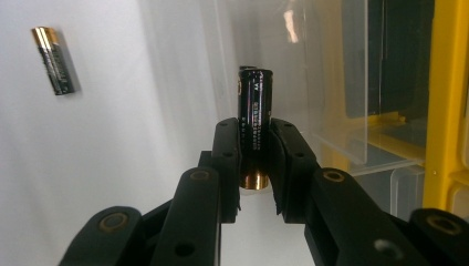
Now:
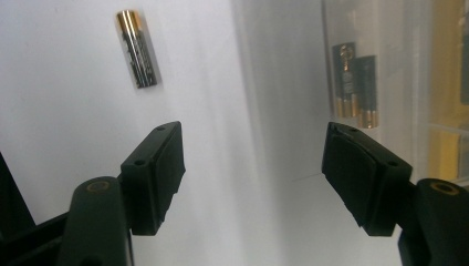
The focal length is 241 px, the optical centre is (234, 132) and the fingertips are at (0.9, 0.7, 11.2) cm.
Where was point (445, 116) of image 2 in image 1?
[332, 128]
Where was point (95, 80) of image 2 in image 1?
[16, 86]
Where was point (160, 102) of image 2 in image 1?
[80, 108]
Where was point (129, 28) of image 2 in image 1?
[44, 42]
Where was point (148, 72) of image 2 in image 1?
[63, 81]
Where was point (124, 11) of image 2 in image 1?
[38, 28]
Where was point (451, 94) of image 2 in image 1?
[340, 109]
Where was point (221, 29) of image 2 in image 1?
[134, 44]
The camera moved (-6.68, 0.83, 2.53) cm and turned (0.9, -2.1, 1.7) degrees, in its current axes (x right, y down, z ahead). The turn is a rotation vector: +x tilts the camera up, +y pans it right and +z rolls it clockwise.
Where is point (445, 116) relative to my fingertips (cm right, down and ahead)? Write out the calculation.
Match in image 1: (332, 128)
Lens distortion: small
With the camera's turn undone = (332, 128) rotated by (-0.9, 2.1, -1.7) degrees = (342, 129)
Disparity in x = 342 - 445 = -103 px
Pixels from centre = 342 - 234 = 108 px
Depth = (focal length × move right - pixels from centre × move ahead) / disparity = (241 × (-6.68) - 108 × 2.53) / (-103) = (-1609.88 - 273.24) / (-103) = -1883.12 / (-103) = 18.3 cm
Right of the camera ≈ 16.2 cm
Down from the camera ≈ -1.2 cm
Offset = (right, down, depth) - fingertips = (16.2, -1.2, 18.3) - (0.9, 0.7, 11.2) = (15.3, -1.9, 7.1) cm
Is that point where the fingertips would close? no
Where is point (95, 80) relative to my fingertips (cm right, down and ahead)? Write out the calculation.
Match in image 1: (16, 86)
Lens distortion: small
With the camera's turn undone = (16, 86) rotated by (-0.9, 2.1, -1.7) degrees = (31, 97)
Disparity in x = 31 - 95 = -64 px
Pixels from centre = 31 - 234 = -203 px
Depth = (focal length × move right - pixels from centre × move ahead) / disparity = (241 × (-6.68) - (-203) × 2.53) / (-64) = (-1609.88 - (-513.59)) / (-64) = -1096.29 / (-64) = 17.1 cm
Right of the camera = (x - centre x) × depth / focal length = (95 - 234) × 17.1 / 241 = -9.9 cm
Down from the camera = (y - centre y) × depth / focal length = (80 - 132) × 17.1 / 241 = -3.7 cm
Offset = (right, down, depth) - fingertips = (-9.9, -3.7, 17.1) - (0.9, 0.7, 11.2) = (-10.8, -4.4, 5.9) cm
Is that point where the fingertips would close? no
